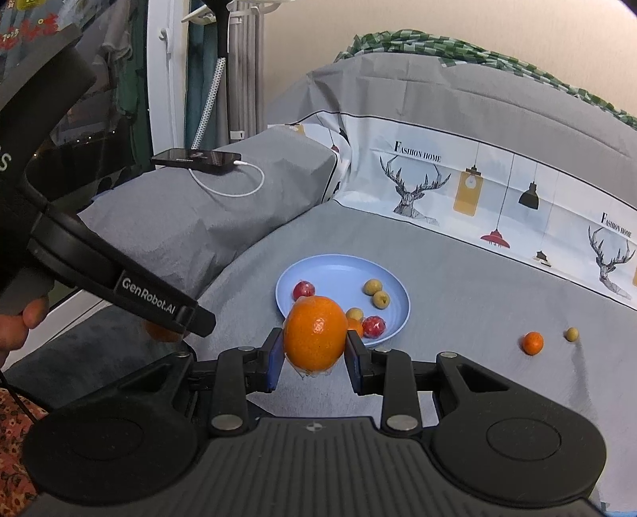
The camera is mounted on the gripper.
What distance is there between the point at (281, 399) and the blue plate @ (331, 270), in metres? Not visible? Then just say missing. around 0.242 m
